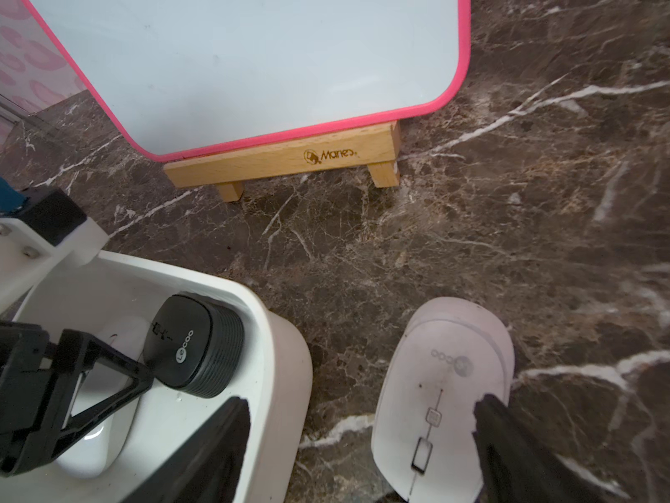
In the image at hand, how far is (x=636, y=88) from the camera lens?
0.560 ft

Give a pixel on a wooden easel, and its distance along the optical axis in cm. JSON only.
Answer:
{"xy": [284, 161], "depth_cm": 19.9}

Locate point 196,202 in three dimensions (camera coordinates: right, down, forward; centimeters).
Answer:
(-14.6, -4.9, 31.3)

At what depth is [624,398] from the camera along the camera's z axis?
12.6 cm

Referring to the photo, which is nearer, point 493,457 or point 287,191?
point 493,457

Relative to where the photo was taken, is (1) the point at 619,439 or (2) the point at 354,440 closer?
(1) the point at 619,439

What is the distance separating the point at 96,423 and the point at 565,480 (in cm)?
24.8

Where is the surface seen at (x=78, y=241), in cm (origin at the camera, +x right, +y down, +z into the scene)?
(-16.9, -0.6, 20.1)

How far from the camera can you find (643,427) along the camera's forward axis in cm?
12.0

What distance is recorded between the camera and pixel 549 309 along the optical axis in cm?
15.0

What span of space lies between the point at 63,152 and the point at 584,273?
2.297ft

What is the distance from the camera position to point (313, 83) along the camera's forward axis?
0.179m

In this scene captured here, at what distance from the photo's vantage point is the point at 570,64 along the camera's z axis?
195mm

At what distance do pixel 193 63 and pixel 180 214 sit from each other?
16.1 centimetres

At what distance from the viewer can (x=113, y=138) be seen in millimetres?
447

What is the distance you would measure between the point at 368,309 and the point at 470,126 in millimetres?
152

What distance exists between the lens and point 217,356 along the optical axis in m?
0.195

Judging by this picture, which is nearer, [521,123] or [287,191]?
[521,123]
